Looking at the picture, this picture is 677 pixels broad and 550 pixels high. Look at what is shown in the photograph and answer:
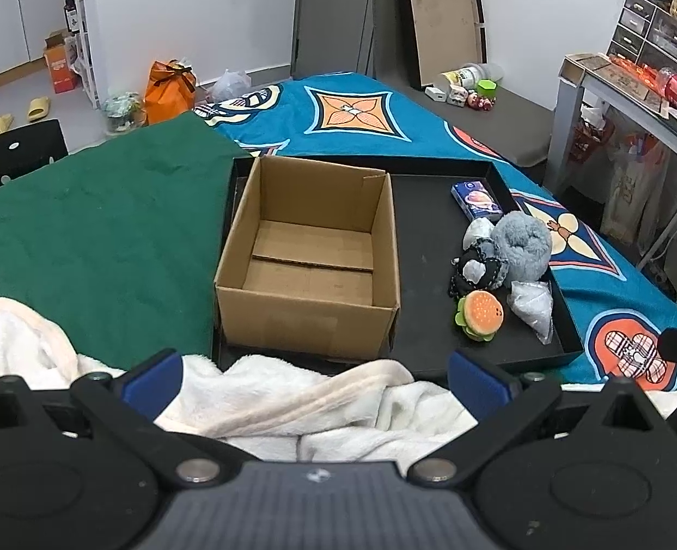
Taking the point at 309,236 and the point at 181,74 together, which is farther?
the point at 181,74

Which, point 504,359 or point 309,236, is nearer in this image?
point 504,359

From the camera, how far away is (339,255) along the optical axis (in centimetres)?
44.6

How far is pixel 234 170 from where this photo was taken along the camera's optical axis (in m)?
0.521

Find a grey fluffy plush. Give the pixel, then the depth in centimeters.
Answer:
[522, 241], 43.0 centimeters

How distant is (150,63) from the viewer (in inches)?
49.77

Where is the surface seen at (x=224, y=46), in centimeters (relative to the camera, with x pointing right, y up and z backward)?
(-45.7, 92.8, -140.9)

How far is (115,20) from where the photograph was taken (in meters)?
1.069

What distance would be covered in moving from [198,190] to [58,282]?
0.224 metres

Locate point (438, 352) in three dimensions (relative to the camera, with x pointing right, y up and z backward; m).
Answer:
(0.100, -0.077, -0.393)

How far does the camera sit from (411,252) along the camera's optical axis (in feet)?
1.569

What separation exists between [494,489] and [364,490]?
2.1 cm

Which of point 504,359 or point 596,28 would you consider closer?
point 504,359

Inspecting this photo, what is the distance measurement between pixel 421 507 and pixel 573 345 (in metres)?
0.427

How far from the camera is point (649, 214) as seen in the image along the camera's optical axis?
0.697 meters

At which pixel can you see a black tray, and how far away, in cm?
(432, 241), 49.3 cm

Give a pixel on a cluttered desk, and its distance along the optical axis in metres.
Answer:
(645, 105), 0.427 metres

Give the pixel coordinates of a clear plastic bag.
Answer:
(535, 309)

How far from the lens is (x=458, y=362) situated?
0.126m

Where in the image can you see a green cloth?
[78,230]

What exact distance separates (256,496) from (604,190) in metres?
1.129

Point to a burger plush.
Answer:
[481, 315]

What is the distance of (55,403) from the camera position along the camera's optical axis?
73 millimetres
